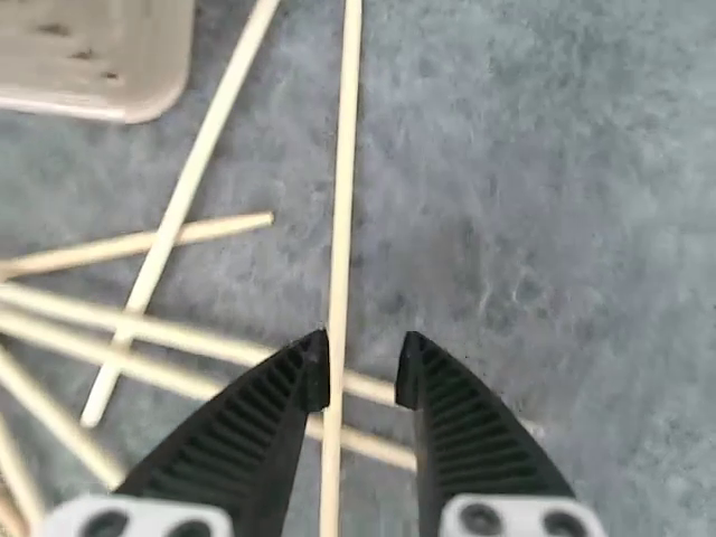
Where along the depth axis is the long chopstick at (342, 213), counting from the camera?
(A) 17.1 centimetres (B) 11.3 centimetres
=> (A)
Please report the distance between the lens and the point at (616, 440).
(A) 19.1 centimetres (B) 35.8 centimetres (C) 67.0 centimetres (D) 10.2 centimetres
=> (A)
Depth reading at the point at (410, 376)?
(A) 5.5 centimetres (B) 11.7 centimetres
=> (B)
